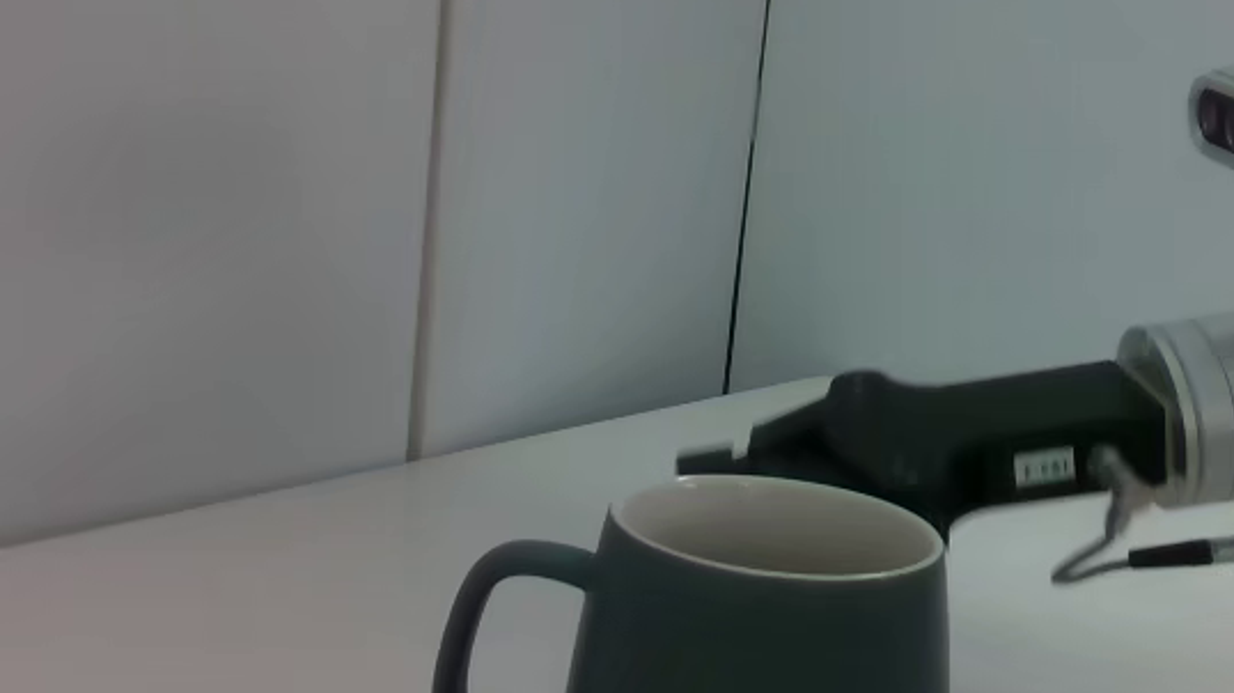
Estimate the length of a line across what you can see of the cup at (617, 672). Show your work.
Actual span ≈ 12.2 cm
Edge pixels: (436, 672), (946, 672)
Span in the image = 946 - 436 = 510 px
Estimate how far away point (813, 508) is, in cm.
36.2
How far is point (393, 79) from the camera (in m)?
0.614
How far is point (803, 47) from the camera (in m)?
0.925
